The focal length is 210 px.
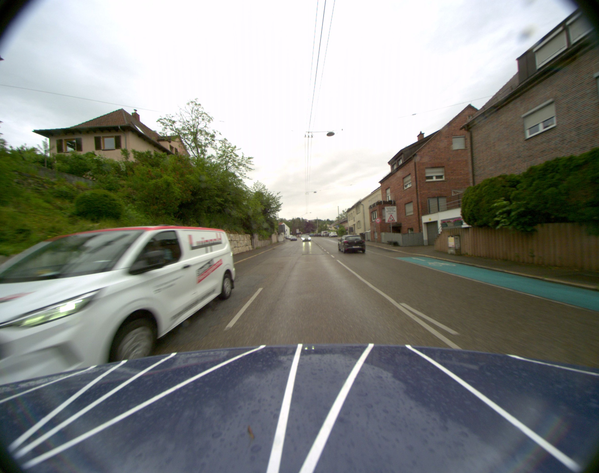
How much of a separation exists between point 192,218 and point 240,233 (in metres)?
8.28

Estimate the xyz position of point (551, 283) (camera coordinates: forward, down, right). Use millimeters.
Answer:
(6530, 1385, 7783)

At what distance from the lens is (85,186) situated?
446 inches

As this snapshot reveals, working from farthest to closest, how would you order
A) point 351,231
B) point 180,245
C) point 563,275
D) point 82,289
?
1. point 351,231
2. point 563,275
3. point 180,245
4. point 82,289

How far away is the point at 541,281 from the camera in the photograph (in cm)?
684

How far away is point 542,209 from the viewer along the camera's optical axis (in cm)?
757

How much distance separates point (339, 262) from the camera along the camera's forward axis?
43.3 feet

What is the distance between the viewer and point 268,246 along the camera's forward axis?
3397 centimetres

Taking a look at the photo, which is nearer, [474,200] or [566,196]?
[566,196]

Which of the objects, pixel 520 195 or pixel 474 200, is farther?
pixel 474 200

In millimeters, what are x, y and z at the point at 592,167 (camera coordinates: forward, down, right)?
(6209, -2117, 8603)

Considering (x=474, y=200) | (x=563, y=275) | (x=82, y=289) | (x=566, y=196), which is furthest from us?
(x=474, y=200)

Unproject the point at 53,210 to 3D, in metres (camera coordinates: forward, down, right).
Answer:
(8.21, -1.10, -9.64)

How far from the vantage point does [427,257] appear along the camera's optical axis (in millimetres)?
13427

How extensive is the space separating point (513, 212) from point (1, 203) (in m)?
18.1

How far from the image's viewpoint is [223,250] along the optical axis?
592 centimetres

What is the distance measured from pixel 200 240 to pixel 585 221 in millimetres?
11426

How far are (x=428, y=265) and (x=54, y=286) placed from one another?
12956 mm

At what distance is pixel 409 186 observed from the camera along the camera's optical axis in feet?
73.8

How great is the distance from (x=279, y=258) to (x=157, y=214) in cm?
827

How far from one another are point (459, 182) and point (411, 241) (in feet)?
23.2

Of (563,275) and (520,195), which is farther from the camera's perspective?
(520,195)

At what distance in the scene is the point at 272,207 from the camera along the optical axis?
39.4 m
